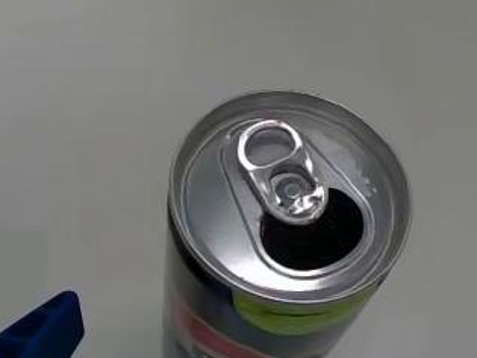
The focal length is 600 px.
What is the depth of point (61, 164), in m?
0.238
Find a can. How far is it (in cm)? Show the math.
Pixel: (274, 229)
Endpoints: (168, 249), (396, 259)
Size in the image = √((396 - 168)² + (259 - 249)²) = 228 px
Physical size ≈ 4.9 cm
Depth = focal length · physical size / size in the image = 600 · 4.9 / 228 = 12.9 cm
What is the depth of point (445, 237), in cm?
25.6
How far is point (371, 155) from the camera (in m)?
0.140
